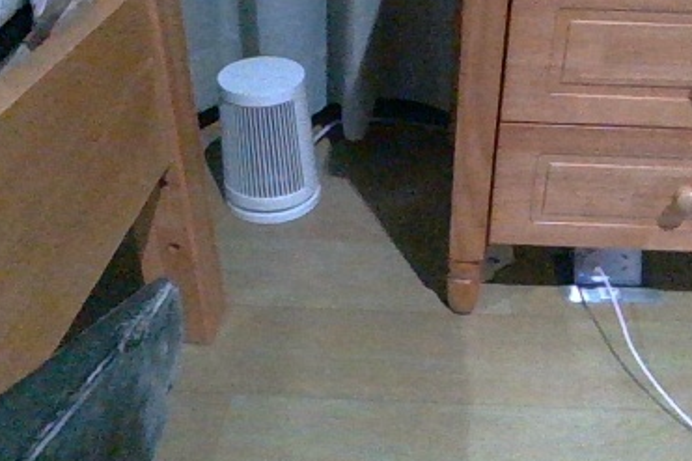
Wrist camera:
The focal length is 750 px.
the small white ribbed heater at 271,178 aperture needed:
109 mm
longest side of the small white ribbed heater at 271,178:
214 mm
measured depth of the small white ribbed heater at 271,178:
952 mm
